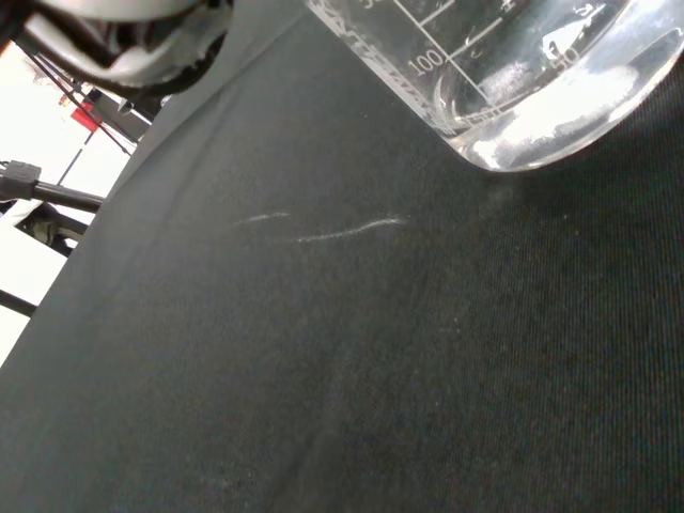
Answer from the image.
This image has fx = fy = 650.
Now find how far the black cloth located at (353, 363) is from the spot at pixel (433, 185). I need it in cm. Number only.
Answer: 5.6
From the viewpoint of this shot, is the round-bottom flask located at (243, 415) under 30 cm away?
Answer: can't see any round-bottom flask
